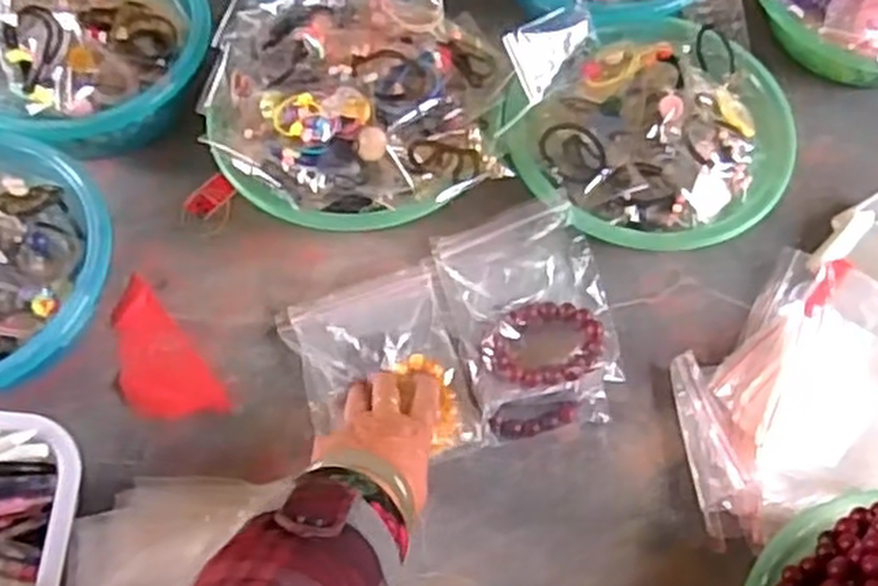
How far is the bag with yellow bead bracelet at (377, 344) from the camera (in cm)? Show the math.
Opposite edges: (378, 276), (435, 454)
True size ≈ 14.7 cm
Apparent size = √((435 - 378)² + (454 - 276)²) = 187 px
Focal length ≈ 850 px
Depth = focal length · true size / apparent size = 850 · 14.7 / 187 = 66.8 cm
